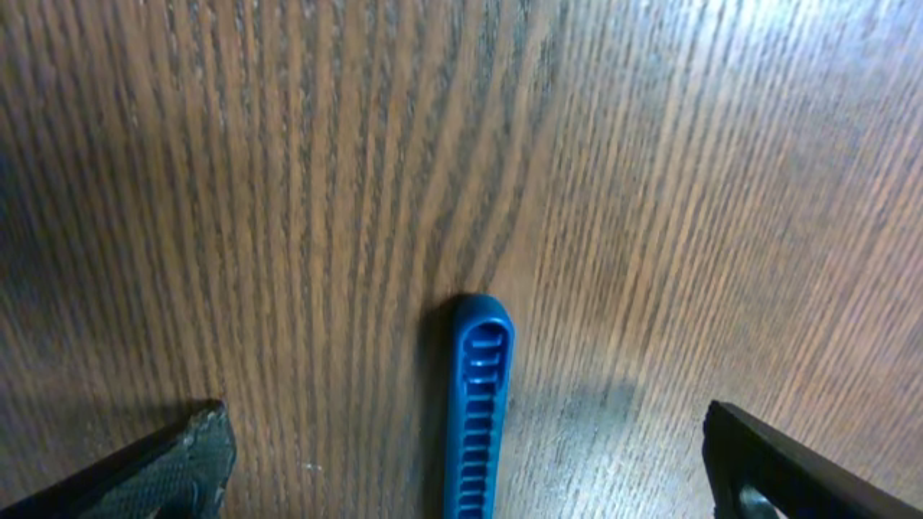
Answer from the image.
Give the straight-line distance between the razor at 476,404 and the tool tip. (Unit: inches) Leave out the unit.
0.3

